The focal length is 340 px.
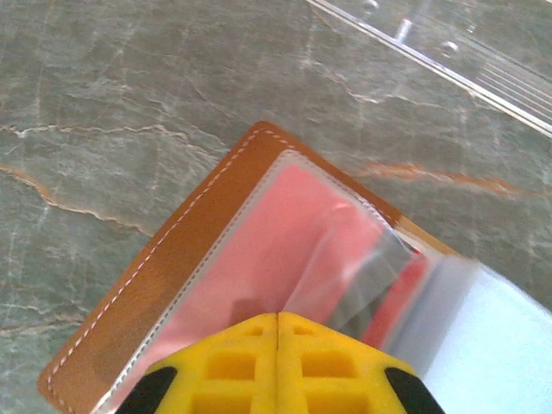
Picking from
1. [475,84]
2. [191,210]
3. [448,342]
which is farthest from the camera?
[475,84]

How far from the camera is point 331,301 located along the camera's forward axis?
10.1 centimetres

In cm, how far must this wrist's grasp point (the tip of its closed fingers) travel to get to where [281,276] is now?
1.7

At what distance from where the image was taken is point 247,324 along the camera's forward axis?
0.270 ft

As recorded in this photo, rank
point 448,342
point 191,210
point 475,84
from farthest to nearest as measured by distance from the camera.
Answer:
point 475,84
point 191,210
point 448,342

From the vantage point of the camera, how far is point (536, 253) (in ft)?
0.361

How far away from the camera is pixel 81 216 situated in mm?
112

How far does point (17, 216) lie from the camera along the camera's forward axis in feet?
0.365

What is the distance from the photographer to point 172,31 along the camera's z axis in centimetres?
13.6

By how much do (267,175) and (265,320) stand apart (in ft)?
0.160

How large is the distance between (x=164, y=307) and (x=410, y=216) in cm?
8.4

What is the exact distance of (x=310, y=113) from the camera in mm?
125

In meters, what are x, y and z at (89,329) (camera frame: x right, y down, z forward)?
(-0.056, 0.037, 0.099)

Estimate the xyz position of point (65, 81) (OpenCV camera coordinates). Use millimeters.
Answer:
(-82, -47, 128)

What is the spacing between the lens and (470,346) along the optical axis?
0.287 ft

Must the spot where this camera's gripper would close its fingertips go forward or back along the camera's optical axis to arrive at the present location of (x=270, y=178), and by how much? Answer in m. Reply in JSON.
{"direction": "forward", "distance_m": 0.021}

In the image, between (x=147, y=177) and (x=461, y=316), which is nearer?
(x=461, y=316)

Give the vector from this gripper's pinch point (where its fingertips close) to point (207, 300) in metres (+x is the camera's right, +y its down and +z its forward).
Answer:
(-0.022, -0.006, 0.009)

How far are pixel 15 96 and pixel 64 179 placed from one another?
0.138 feet

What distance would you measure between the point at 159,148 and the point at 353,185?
0.069 metres

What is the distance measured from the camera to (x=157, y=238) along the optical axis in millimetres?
108

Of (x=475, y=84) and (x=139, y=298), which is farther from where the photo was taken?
(x=475, y=84)

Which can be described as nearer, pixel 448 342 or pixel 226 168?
pixel 448 342

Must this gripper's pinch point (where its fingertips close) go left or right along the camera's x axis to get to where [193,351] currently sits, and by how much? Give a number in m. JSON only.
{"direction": "left", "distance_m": 0.018}

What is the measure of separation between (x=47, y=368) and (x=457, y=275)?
0.122 metres

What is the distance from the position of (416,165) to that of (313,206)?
0.041m

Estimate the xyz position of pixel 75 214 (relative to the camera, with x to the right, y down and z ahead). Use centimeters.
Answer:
(-6.8, 0.3, 11.2)
